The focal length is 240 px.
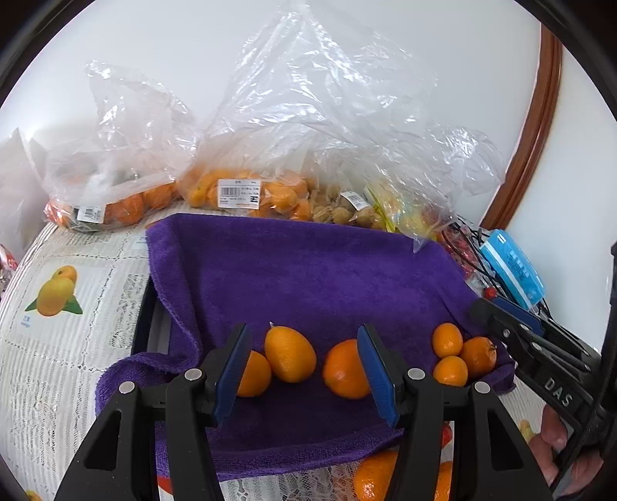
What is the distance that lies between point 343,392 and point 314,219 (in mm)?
214

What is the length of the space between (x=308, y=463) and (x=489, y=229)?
2.327 ft

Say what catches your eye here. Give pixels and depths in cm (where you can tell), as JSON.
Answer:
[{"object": "lace tablecloth", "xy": [58, 347]}, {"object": "purple towel", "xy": [309, 270], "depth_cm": 24.1}, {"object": "orange", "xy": [343, 370], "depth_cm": 14.1}]

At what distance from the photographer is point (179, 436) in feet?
0.15

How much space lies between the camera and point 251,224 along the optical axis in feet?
0.74

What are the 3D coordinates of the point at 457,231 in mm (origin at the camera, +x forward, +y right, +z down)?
(343, 264, -63)

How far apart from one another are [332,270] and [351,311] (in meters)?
0.05

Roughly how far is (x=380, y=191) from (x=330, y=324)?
7.11 inches

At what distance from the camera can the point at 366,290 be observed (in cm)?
24.1

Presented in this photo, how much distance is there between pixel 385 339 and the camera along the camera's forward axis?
199 mm

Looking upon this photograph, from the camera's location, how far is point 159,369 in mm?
107

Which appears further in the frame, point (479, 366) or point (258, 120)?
point (479, 366)

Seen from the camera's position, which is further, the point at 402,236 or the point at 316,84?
the point at 402,236

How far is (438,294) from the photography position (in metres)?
0.26

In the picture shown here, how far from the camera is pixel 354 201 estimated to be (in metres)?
0.31

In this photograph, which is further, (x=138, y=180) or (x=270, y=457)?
(x=138, y=180)

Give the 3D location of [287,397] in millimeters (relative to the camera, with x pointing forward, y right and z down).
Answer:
(142, -11, 87)

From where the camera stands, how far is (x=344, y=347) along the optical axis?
0.493 ft
